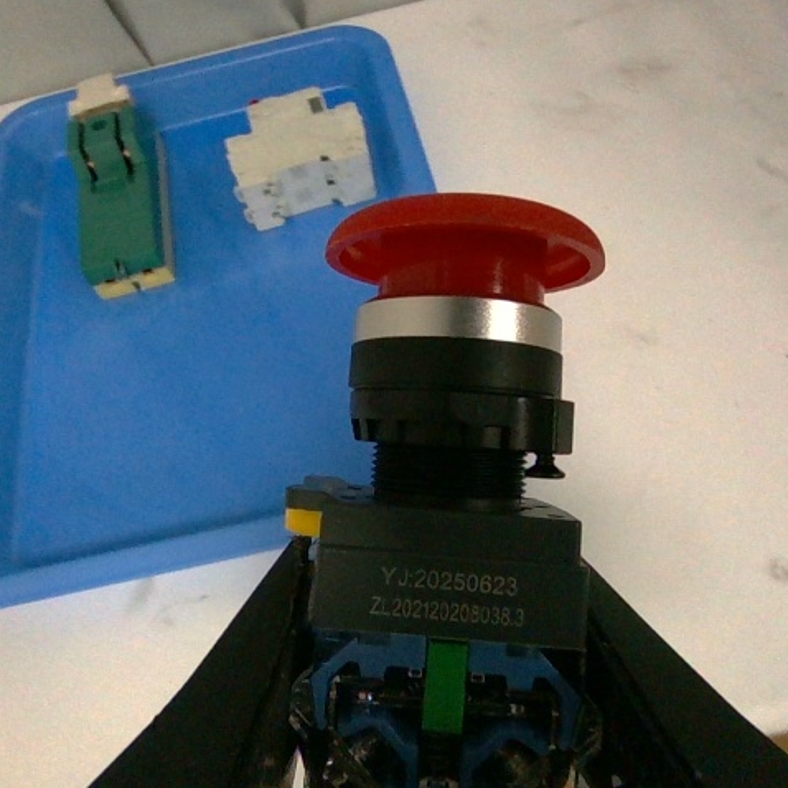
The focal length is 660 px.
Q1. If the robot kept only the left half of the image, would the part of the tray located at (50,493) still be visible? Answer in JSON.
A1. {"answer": "yes"}

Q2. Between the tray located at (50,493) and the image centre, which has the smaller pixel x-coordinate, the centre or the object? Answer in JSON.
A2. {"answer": "the object"}

